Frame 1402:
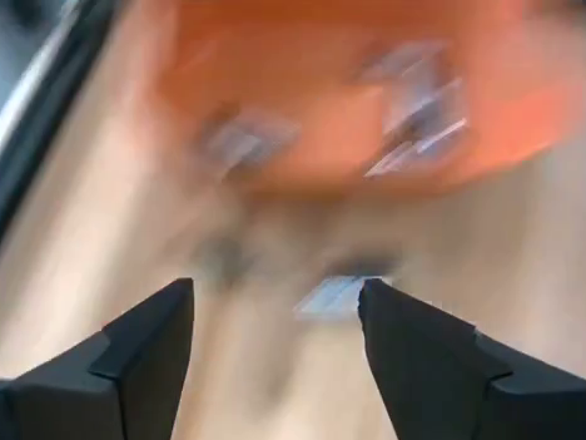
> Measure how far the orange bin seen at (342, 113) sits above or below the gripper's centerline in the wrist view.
1.4 in up
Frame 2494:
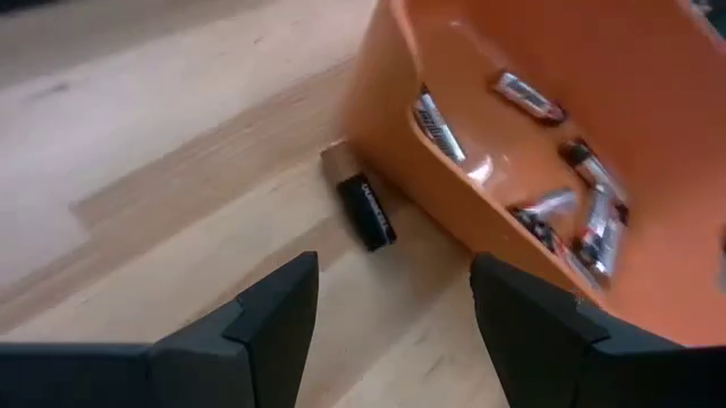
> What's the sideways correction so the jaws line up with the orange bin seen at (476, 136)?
2.1 in to the right
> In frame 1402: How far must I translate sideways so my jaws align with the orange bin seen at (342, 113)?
2.1 in to the right
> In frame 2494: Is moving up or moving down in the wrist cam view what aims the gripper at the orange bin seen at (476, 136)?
Up
